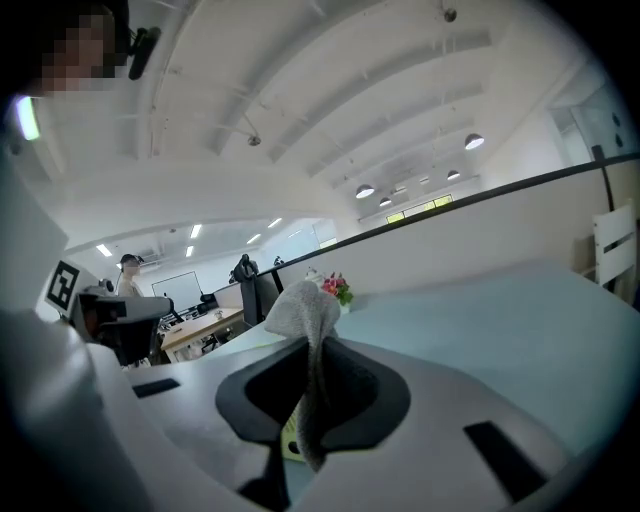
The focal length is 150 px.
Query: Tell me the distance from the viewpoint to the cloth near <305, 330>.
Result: 0.1 meters
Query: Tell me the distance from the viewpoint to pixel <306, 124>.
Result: 2.5 meters
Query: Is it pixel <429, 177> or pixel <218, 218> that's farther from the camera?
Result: pixel <429, 177>
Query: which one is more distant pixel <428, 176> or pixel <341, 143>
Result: pixel <428, 176>
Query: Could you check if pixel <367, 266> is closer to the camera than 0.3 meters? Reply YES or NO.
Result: NO
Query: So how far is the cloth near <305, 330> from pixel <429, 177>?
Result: 6.6 meters
